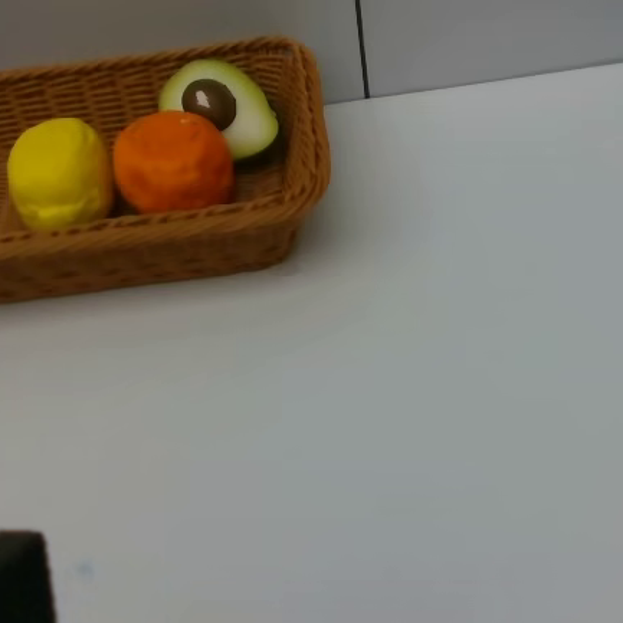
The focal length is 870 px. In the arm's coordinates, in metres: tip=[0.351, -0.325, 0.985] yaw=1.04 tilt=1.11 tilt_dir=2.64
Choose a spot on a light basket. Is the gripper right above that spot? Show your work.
Light basket: pixel (102, 262)
Spot straight below the gripper: below the picture
Error right in the picture ≈ -0.175 m
Error up in the picture ≈ 0.323 m
Picture right, in the arm's axes = (cos(yaw), sin(yaw)) = (cos(1.04), sin(1.04)) = (0.506, 0.862)
Picture up, in the arm's axes = (-sin(yaw), cos(yaw)) = (-0.862, 0.506)
Move = error right × picture right + error up × picture up = -0.175 × (0.506, 0.862) + 0.323 × (-0.862, 0.506) = (-0.367, 0.013) m
Goal = tip + move = (0.351, -0.325) + (-0.367, 0.013) = (-0.016, -0.312) m
Distance to move = √((-0.367)² + 0.013²) = 0.367 m
Lined up (within 0.02 m)? 0.367 ≥ 0.02, so no
